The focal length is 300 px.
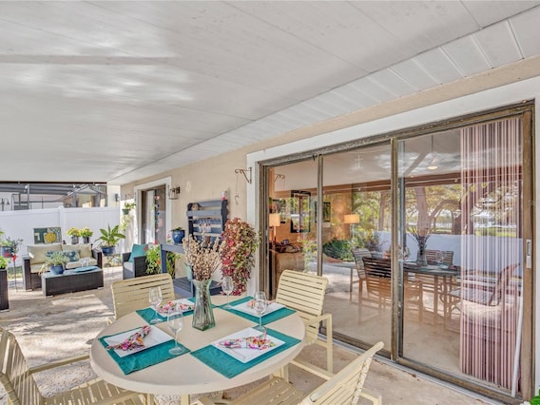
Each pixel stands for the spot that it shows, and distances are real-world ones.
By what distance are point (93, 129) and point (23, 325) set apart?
9.39ft

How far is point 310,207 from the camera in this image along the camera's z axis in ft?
13.2

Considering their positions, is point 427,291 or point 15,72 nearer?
point 15,72

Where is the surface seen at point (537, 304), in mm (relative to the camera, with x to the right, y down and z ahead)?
(1784, 683, 2095)

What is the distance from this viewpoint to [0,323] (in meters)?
4.08

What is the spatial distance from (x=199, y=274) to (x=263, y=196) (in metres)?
2.49

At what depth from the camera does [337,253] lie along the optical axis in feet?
12.9

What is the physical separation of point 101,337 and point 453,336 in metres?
3.11

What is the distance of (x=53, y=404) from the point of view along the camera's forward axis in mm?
1610

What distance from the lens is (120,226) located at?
32.1 feet

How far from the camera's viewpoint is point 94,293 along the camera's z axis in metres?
5.62

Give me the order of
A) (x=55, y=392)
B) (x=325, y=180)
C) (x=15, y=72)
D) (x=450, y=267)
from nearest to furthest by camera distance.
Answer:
(x=15, y=72) → (x=55, y=392) → (x=450, y=267) → (x=325, y=180)

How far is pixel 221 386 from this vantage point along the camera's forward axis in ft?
4.38

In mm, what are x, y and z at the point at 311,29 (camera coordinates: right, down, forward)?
(233, -983, 1731)

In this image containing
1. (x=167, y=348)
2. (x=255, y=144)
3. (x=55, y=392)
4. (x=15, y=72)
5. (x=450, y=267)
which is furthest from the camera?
(x=255, y=144)

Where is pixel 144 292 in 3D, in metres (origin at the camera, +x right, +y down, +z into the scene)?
(-1.11, 0.79, 2.62)

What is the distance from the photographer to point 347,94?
2697 mm

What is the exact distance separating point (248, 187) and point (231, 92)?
6.76ft

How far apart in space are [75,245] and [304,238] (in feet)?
19.7

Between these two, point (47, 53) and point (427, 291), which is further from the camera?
point (427, 291)

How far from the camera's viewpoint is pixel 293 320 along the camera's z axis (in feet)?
6.83

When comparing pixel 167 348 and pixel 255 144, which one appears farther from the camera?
pixel 255 144

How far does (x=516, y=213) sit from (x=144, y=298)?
3.03 meters
